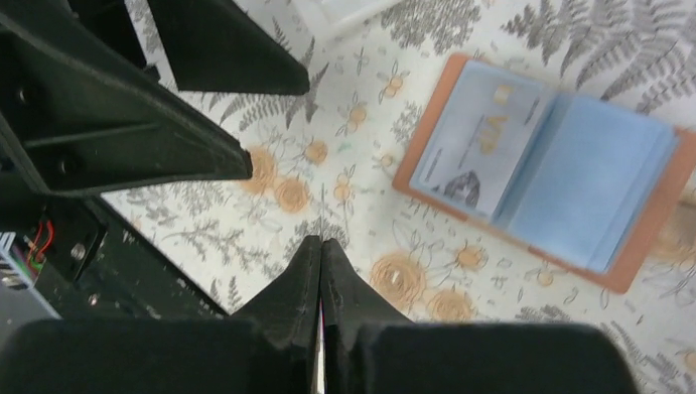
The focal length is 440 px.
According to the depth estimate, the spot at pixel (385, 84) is 32.9 centimeters from the camera.
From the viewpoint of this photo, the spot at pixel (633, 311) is 27.1 centimeters away.
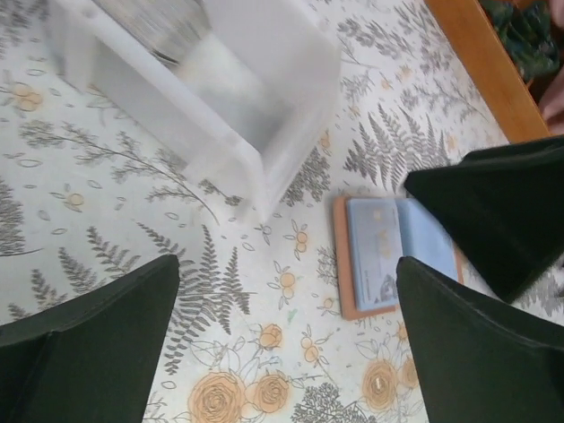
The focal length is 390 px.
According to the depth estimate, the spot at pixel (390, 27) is 41.8 centimeters from the camera.
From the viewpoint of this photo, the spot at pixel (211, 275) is 27.0 centimeters away.
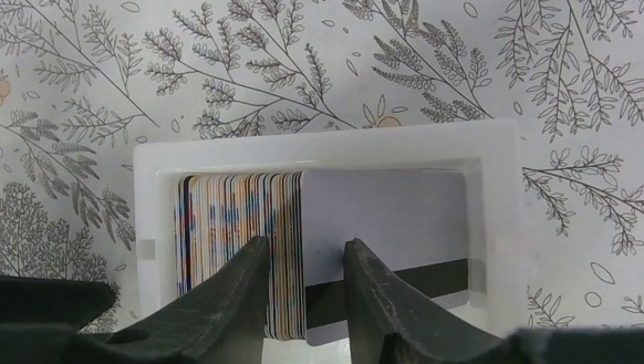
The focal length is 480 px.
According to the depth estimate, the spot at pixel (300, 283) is 14.5 centimeters from the camera.
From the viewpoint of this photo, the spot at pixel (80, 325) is 23.6 centimeters away.
